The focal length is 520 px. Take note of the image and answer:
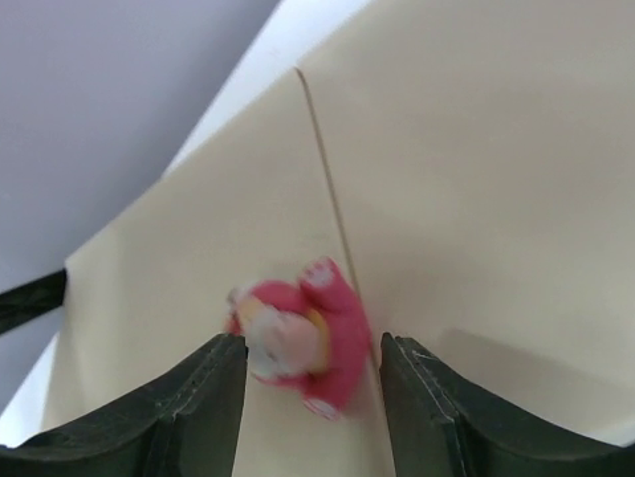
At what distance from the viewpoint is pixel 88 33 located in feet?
1.226

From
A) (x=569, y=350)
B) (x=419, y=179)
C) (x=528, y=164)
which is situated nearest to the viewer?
(x=569, y=350)

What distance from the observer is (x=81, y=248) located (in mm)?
383

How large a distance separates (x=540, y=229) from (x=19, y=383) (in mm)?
416

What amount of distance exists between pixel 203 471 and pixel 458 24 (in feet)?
0.685

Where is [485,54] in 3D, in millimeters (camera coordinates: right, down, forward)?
(68, -74, 212)

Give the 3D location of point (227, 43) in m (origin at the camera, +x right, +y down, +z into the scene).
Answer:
(-0.074, -0.160, 0.435)

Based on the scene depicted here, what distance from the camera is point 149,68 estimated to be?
1.336 ft

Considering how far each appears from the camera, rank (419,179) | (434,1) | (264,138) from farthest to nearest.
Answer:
(264,138) → (434,1) → (419,179)

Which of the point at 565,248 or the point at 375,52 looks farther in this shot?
the point at 375,52

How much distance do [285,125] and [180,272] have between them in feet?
0.321

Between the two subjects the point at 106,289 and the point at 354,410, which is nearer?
the point at 354,410

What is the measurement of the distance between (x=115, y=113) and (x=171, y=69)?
0.056 meters

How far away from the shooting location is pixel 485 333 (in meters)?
0.161

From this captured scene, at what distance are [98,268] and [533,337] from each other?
0.947 ft

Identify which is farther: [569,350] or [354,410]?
[354,410]

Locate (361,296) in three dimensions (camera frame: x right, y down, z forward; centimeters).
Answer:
(1.7, 2.2, 19.8)

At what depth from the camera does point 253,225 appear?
261 millimetres

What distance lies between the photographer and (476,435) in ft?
0.242

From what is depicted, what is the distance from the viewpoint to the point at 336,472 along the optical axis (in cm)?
17.6

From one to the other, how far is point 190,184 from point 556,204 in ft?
0.723

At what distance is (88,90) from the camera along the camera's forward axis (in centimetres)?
38.8

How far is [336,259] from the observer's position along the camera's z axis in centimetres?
21.5
